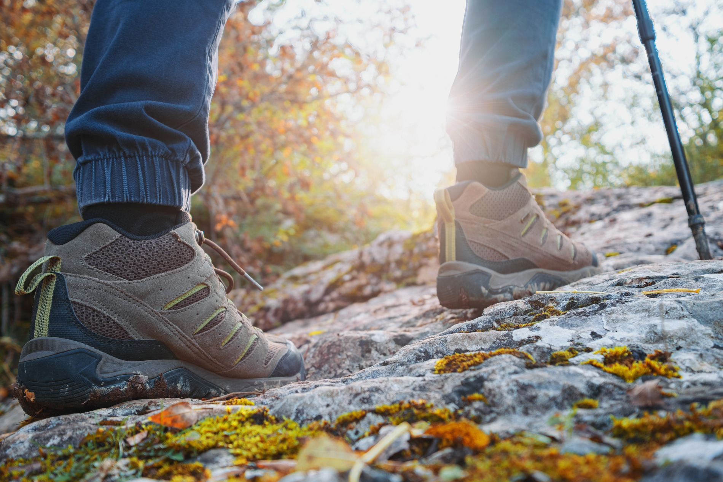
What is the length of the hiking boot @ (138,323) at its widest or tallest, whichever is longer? 28.2 cm end to end.
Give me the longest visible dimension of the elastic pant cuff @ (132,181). 11.5 cm, roughly.
